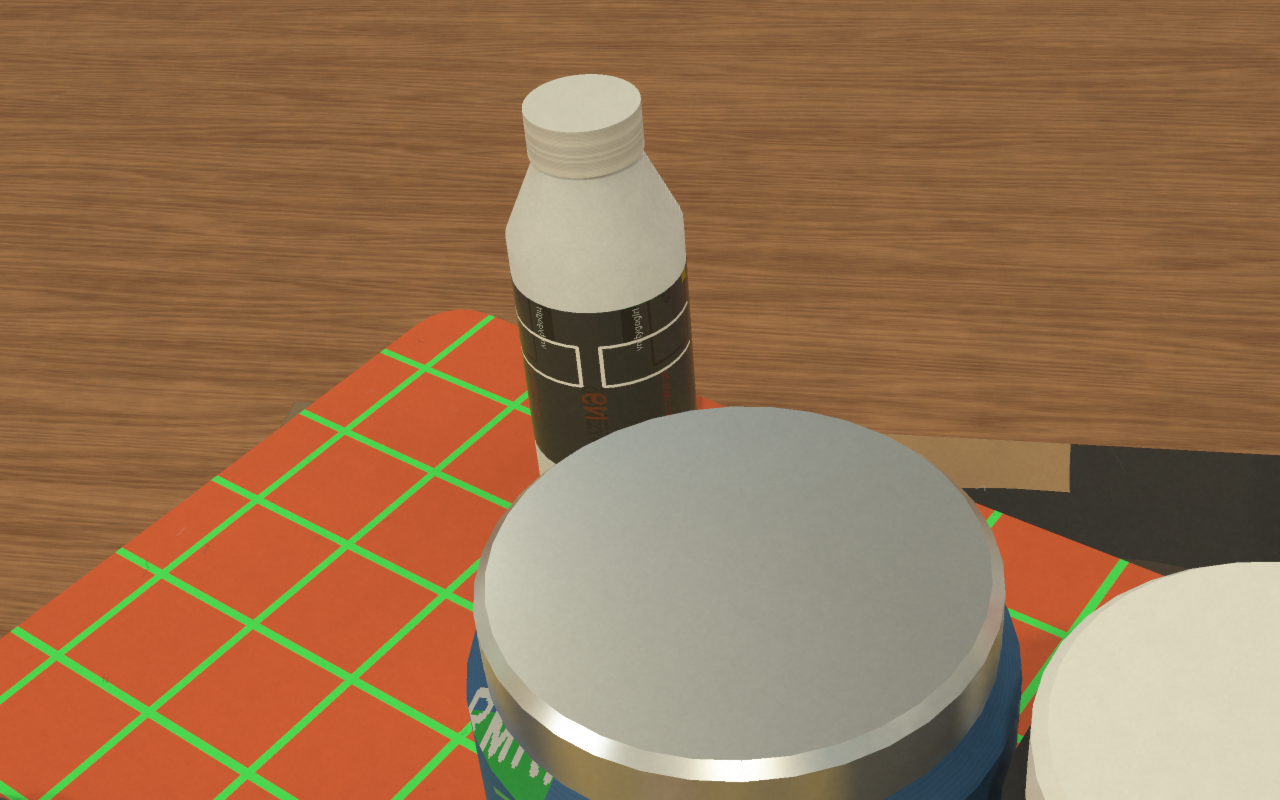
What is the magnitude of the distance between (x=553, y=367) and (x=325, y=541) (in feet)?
0.284

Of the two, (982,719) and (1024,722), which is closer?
(982,719)

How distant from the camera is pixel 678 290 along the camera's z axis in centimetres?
45.8

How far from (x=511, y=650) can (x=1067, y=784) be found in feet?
0.275

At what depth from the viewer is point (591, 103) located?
43.5 centimetres

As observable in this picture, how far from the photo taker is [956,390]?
176.2 centimetres

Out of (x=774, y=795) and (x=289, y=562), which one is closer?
(x=774, y=795)

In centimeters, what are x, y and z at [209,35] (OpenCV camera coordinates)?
(-63.0, -53.4, 254.6)

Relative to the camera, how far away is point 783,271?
195.4 centimetres

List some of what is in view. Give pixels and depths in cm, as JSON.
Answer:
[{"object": "bottle", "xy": [597, 270], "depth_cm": 43.9}]

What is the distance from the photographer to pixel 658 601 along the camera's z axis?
26.3 centimetres

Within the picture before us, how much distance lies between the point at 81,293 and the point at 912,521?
189.1cm

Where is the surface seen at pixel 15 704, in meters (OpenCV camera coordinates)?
(-0.162, 0.079, 0.450)

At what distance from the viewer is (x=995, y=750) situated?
0.854ft

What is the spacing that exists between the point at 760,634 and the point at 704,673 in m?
0.011

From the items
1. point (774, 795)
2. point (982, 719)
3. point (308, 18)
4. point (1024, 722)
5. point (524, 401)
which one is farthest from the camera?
point (308, 18)

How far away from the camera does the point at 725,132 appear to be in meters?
2.209

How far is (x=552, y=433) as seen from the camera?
0.479 metres
